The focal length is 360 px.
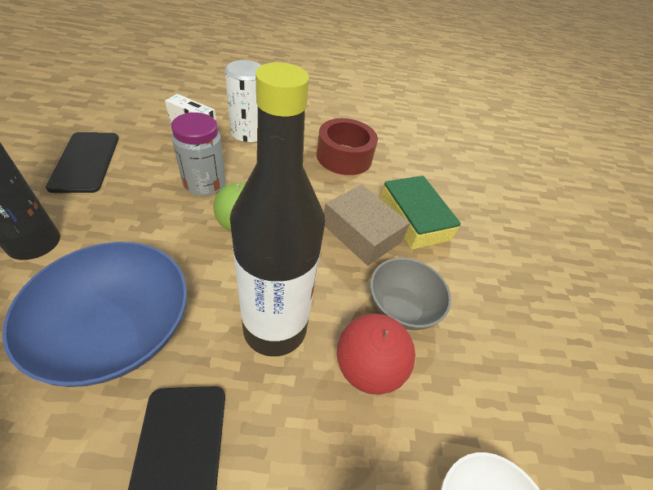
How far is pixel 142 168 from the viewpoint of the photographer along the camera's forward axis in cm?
58.0

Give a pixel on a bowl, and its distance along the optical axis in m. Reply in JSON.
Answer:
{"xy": [410, 293], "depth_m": 0.481}

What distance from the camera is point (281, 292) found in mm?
307

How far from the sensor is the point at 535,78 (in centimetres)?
101.4

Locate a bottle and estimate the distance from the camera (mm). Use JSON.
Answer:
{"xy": [277, 219], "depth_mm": 254}

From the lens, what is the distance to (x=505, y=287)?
1.681 ft

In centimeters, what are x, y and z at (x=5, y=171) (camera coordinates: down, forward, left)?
(-7.6, 37.6, 33.5)

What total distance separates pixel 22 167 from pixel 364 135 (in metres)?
0.55

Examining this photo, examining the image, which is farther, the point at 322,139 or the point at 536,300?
the point at 322,139

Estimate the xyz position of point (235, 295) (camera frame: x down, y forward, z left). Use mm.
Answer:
(63, 452, 114)

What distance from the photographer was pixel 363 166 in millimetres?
630

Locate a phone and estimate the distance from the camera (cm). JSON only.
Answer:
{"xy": [83, 163], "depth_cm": 55.9}

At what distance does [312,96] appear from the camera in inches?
31.33

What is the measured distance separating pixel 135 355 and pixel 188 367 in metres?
0.06

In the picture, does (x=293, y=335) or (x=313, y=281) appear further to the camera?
(x=293, y=335)

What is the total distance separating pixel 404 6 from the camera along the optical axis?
4.256 ft

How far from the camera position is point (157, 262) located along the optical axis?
43.1 cm

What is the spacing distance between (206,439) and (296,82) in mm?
321

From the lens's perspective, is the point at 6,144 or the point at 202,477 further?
the point at 6,144

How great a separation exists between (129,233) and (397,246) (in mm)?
378
